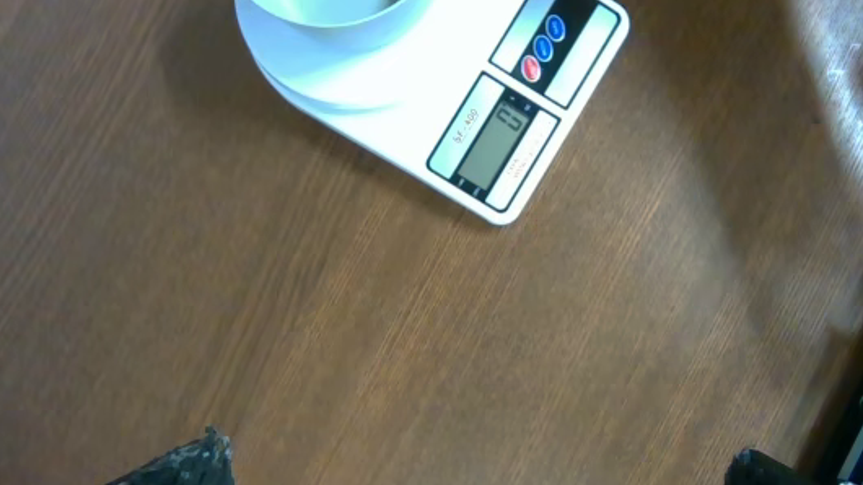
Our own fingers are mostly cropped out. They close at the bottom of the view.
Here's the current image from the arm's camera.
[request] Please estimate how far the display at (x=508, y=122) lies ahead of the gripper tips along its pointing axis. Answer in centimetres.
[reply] 25.5 centimetres
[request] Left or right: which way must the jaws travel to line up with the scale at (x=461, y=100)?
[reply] left
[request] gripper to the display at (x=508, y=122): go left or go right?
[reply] right
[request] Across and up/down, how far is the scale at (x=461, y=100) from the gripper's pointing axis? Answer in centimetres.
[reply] left by 1.5 centimetres / up by 3.4 centimetres
